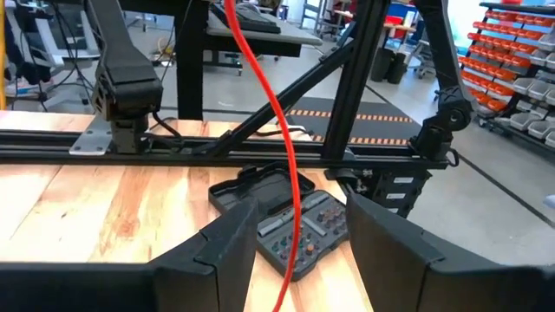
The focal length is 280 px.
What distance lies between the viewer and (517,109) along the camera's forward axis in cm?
307.3

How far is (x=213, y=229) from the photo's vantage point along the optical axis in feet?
0.24

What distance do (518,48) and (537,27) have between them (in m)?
0.23

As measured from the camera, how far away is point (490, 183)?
88.02 inches

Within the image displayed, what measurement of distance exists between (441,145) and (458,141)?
8.979ft

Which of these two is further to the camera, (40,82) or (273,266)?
(40,82)

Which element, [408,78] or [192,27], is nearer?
[192,27]

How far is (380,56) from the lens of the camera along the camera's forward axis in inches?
157.58

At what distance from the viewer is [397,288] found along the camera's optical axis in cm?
7.0

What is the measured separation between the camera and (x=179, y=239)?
354mm

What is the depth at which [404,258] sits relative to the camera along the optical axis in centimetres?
6.6

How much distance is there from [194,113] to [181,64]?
15.5 cm

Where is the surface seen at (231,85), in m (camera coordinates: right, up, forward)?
(-0.536, 0.824, 3.155)

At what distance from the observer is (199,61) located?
816 millimetres

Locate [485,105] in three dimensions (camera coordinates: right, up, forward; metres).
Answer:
(2.447, 0.637, 3.314)

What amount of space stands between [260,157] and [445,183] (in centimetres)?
207.5

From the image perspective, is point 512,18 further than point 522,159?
Yes

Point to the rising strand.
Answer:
(277,113)
